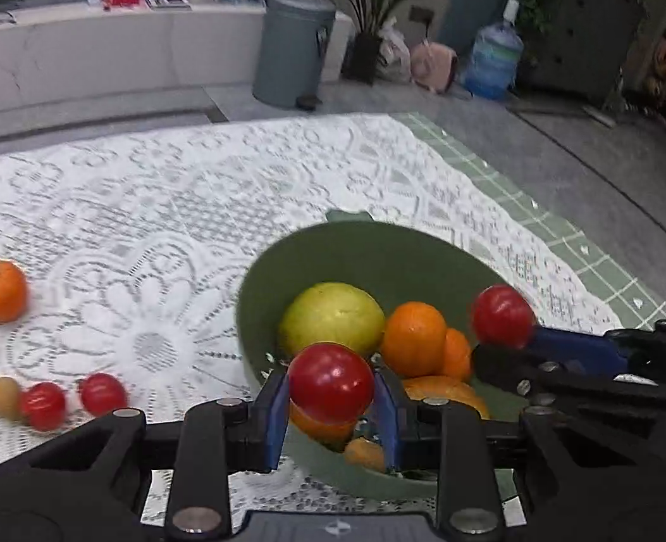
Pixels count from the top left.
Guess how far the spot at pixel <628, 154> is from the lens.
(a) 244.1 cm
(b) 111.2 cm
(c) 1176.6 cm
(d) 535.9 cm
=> a
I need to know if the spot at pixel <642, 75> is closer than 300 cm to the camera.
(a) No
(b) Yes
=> a
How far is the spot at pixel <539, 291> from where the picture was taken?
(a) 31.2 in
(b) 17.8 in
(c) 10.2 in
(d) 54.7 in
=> b
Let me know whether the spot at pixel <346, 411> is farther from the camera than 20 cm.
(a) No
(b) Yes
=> a
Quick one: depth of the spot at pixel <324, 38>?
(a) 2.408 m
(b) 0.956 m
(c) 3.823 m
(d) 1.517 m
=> d
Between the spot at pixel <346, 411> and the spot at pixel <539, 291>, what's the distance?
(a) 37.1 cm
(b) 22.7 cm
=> a
